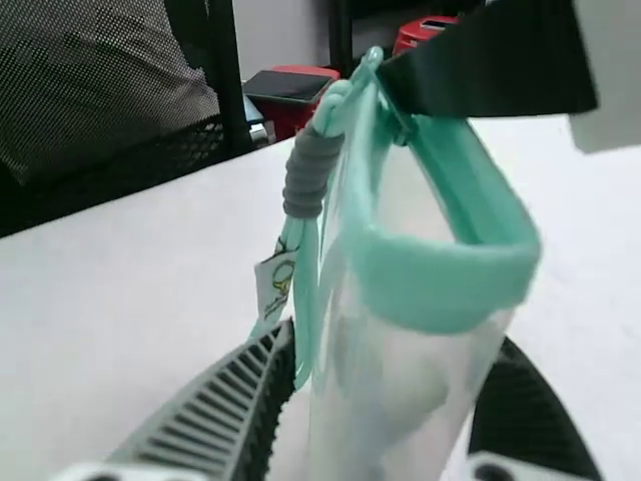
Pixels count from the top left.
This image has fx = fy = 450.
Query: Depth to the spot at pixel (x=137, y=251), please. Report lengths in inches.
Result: Roughly 16.3 in from the viewpoint.
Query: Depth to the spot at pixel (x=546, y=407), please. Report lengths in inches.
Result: Roughly 3.6 in from the viewpoint.
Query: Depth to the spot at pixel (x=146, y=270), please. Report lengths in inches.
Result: Roughly 15.5 in from the viewpoint.
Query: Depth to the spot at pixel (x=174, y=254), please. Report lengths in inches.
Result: Roughly 15.9 in from the viewpoint.
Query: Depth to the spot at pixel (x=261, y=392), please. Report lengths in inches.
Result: Roughly 4.0 in from the viewpoint.
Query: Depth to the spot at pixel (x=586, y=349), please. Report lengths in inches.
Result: Roughly 10.8 in from the viewpoint.
